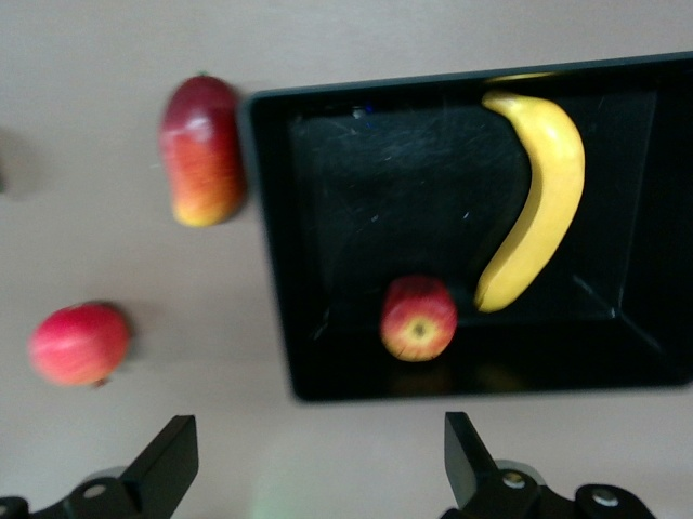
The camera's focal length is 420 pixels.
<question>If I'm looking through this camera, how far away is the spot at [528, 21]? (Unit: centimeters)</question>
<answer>32.0</answer>
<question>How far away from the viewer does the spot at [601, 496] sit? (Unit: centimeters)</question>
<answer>9.5</answer>
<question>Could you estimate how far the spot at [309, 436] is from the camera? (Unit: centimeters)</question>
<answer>48.7</answer>
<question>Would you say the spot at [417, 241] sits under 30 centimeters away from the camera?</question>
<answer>No.</answer>
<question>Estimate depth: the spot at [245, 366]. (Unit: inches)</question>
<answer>17.9</answer>
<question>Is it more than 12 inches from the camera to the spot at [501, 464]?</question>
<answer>Yes.</answer>
